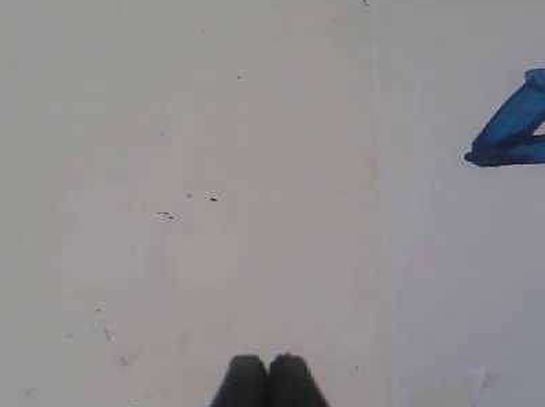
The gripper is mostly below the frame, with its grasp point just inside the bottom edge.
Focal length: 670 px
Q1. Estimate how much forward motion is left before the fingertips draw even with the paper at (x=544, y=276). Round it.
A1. Estimated 16 cm.

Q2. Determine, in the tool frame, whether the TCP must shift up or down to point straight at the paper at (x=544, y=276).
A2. Shift down.

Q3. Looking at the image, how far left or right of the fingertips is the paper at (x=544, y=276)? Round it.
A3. Roughly 12 cm to the right.

